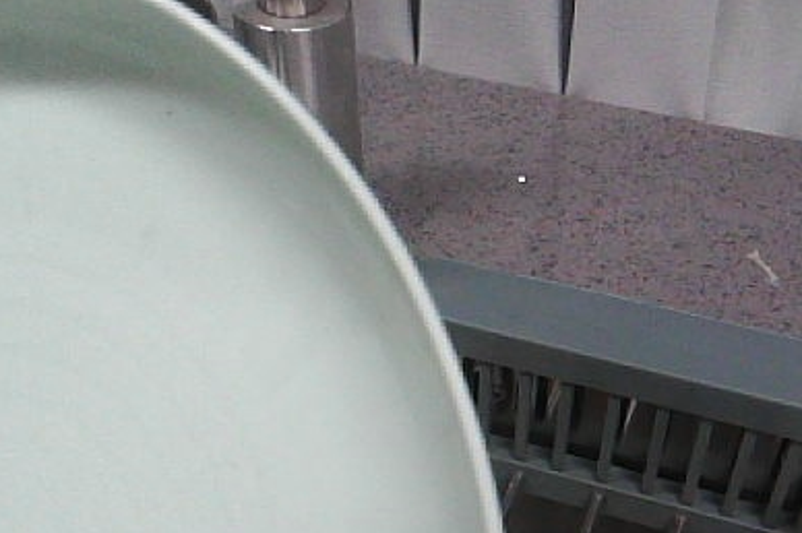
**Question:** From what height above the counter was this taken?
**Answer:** 25.6cm.

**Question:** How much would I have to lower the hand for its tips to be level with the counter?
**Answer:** 15.1cm.

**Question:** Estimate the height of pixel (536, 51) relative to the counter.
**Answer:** 2.1cm.

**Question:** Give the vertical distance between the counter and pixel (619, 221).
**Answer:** 0.0cm.

